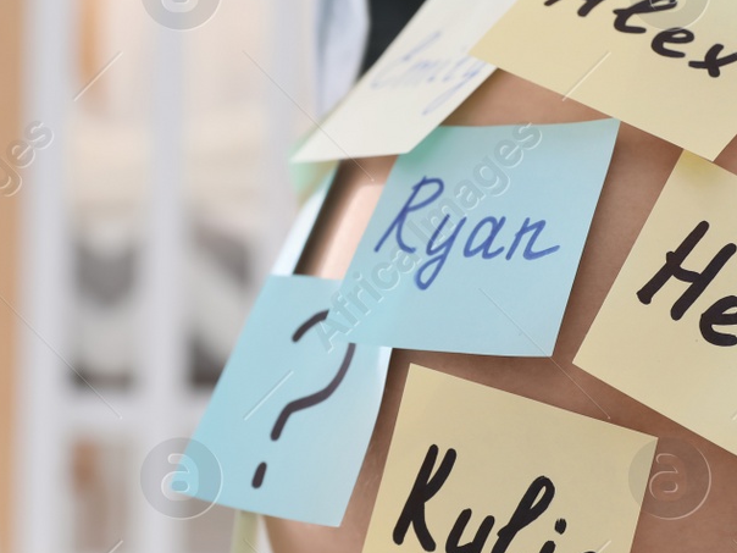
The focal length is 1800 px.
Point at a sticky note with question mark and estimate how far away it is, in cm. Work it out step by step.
Pixel: (292, 408)
Edge pixels: (270, 514), (317, 277)
Size in pixels = √((317 − 270)² + (514 − 277)²) = 242 px
Real size ≈ 6.8 cm
Distance from the camera = focal length × real size ÷ size in pixels = 1800 × 6.8 ÷ 242 = 50.6 cm
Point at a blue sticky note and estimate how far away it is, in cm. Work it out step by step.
Pixel: (477, 242)
Edge pixels: (360, 339), (614, 121)
Size in pixels = √((614 − 360)² + (339 − 121)²) = 335 px
Real size ≈ 9.0 cm
Distance from the camera = focal length × real size ÷ size in pixels = 1800 × 9.0 ÷ 335 = 48.4 cm
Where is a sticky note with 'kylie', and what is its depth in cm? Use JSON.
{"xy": [499, 540], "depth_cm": 46.0}
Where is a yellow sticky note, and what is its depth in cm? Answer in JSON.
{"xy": [653, 37], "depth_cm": 49.4}
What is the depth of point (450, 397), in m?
0.469
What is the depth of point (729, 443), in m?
0.448
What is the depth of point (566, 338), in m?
0.466
